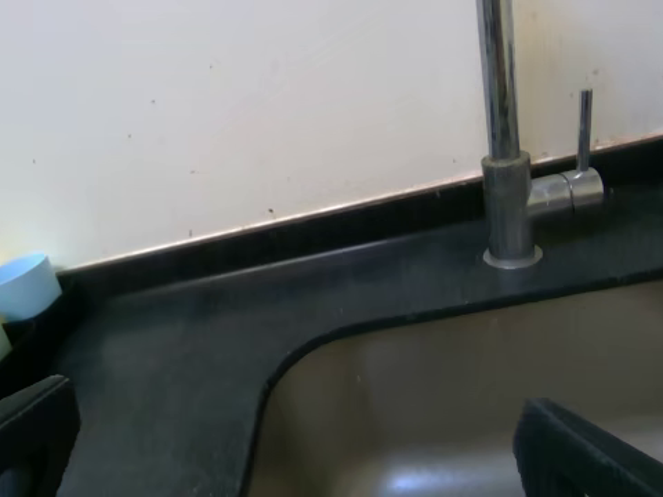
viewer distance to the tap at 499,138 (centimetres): 38.0
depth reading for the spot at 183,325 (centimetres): 45.4
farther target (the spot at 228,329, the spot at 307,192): spot at 307,192
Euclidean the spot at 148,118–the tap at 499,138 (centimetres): 33.9
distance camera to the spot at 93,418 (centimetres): 36.5
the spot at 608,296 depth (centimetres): 38.0
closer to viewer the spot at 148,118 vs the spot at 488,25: spot at 488,25
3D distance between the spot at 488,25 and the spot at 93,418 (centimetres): 44.5
